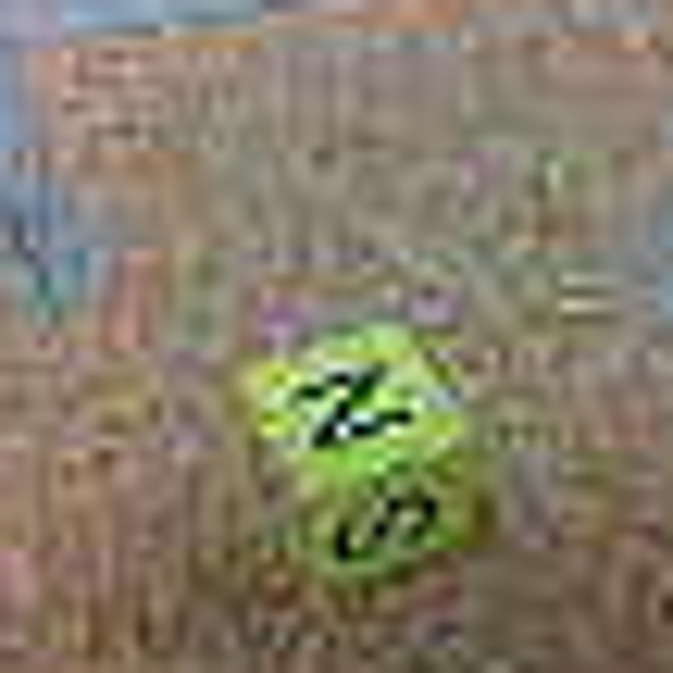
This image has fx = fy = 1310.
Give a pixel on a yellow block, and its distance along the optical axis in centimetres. [342, 442], 25.6 cm
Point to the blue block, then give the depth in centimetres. blue block not found
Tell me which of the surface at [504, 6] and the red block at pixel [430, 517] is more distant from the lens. not in the image
